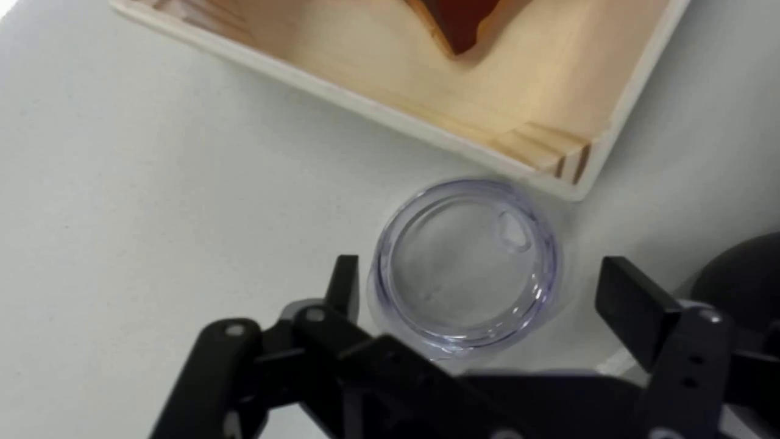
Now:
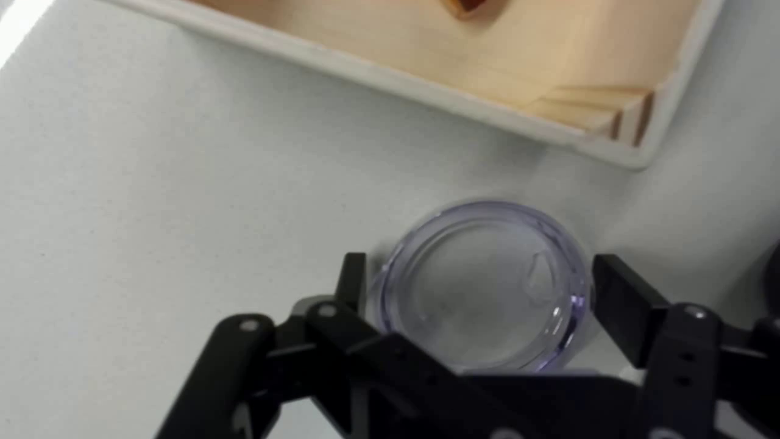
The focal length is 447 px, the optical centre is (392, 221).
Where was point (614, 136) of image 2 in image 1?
[558, 175]
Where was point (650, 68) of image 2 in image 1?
[592, 123]
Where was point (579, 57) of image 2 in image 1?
[547, 99]
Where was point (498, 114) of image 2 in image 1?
[470, 150]
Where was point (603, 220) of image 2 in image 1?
[559, 237]
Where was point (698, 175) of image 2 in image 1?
[640, 206]
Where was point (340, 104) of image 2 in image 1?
[342, 120]
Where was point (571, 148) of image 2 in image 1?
[524, 181]
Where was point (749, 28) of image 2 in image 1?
[689, 88]
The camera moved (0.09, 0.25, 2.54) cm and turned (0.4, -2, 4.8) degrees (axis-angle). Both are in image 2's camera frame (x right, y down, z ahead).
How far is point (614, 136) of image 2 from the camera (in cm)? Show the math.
In image 1: (558, 175)
Lens distortion: small
Without the rotation = (558, 175) rotated by (-0.4, 2, -4.8) degrees = (571, 163)
Parallax in x = 571 - 614 = -43 px
Pixels from centre = 571 - 392 = 179 px
Depth = (focal length * move right - pixels from centre * move ahead) / parallax = (447 * 0.09 - 179 * 2.54) / (-43) = (40.23 - 454.66) / (-43) = -414.43 / (-43) = 9.6 cm
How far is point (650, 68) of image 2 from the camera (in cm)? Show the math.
In image 1: (592, 123)
Lens distortion: small
Without the rotation = (592, 123) rotated by (-0.4, 2, -4.8) degrees = (602, 107)
Parallax in x = 602 - 650 = -48 px
Pixels from centre = 602 - 392 = 210 px
Depth = (focal length * move right - pixels from centre * move ahead) / parallax = (447 * 0.09 - 210 * 2.54) / (-48) = (40.23 - 533.4) / (-48) = -493.17 / (-48) = 10.3 cm
